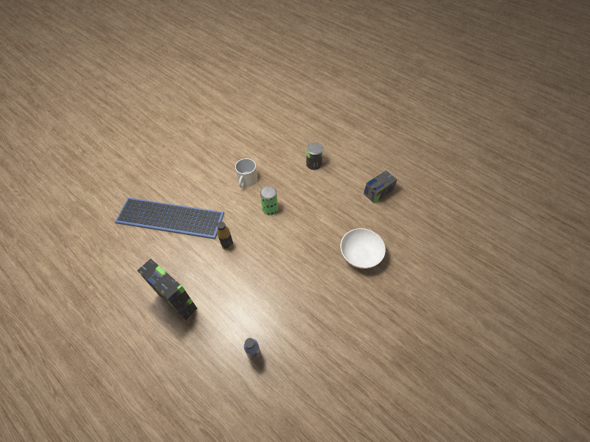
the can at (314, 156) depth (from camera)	5 ft
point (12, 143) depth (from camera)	6 ft
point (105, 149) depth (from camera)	6 ft
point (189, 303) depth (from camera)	4 ft
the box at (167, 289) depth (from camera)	4 ft
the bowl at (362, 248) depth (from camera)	5 ft
